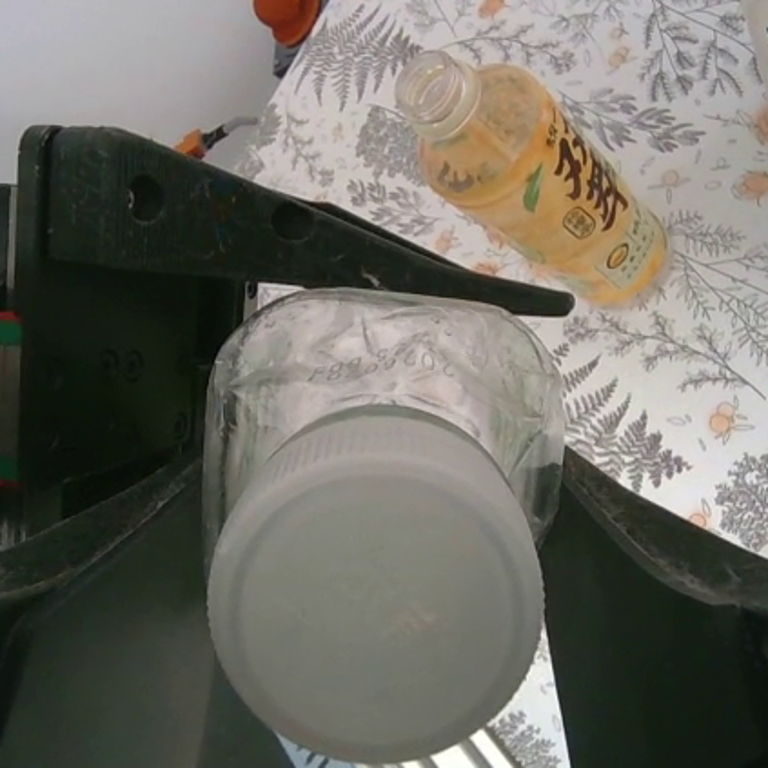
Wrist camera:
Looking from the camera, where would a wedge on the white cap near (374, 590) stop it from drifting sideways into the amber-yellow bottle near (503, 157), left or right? right
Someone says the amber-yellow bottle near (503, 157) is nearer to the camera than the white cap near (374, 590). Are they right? no
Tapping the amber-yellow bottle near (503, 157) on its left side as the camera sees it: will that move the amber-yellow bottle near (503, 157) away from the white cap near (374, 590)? yes
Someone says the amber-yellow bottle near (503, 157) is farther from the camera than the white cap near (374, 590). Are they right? yes
